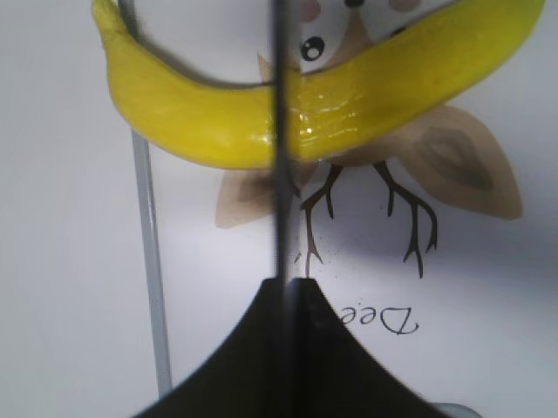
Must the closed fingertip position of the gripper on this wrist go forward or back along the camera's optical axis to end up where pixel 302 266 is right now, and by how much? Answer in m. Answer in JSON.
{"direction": "forward", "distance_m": 0.088}

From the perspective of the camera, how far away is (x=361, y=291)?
20.7cm

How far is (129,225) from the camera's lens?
0.22 meters

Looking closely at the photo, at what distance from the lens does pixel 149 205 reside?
214 mm

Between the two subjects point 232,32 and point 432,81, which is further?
point 232,32

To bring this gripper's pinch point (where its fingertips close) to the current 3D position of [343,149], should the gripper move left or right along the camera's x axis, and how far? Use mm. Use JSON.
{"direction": "right", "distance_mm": 23}

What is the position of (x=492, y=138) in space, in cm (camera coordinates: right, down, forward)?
(9.2, -2.5, 18.9)

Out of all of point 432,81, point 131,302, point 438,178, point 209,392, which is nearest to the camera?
point 209,392

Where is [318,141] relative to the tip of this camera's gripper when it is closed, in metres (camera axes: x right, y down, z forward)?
(0.012, -0.054, 0.048)

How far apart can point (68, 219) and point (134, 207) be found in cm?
3.8

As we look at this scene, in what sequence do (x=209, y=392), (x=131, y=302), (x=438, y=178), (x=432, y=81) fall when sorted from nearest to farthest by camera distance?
(x=209, y=392)
(x=432, y=81)
(x=438, y=178)
(x=131, y=302)

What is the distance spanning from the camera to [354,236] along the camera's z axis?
20.3 centimetres

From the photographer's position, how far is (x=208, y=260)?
215 mm

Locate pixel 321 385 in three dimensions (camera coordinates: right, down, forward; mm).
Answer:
(6, 30, 69)

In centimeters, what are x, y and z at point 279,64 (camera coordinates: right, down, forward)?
(-0.1, -6.0, 19.5)

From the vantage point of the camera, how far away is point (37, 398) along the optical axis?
0.817 feet

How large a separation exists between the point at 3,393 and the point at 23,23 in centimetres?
20.8

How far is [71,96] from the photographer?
0.22 metres

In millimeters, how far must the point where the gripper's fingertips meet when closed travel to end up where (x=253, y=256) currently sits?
93

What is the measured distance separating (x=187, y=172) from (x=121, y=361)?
115 millimetres

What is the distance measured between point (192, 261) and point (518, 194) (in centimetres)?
15.6

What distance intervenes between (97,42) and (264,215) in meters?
0.12

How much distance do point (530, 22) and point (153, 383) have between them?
0.24m

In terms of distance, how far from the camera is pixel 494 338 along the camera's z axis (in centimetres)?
20.3

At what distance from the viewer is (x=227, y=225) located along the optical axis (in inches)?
8.30

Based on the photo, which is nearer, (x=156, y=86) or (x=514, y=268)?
(x=156, y=86)

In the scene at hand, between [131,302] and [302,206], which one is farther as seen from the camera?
[131,302]
